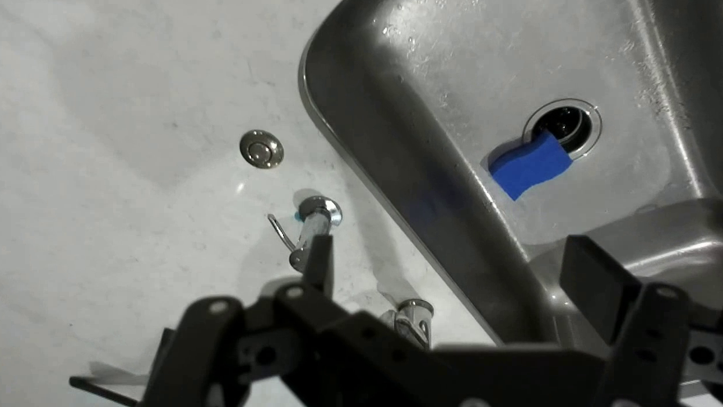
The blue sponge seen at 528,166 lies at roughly 68.6 centimeters from the camera.
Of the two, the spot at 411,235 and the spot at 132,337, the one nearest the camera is the spot at 411,235.
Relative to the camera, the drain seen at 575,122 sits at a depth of 66.8 centimeters.
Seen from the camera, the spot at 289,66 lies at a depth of 39.9 centimeters.
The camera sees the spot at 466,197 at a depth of 72.9 centimeters.
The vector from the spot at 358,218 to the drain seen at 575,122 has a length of 40.7 centimeters.
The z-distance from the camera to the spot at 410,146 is 63.2 centimeters.
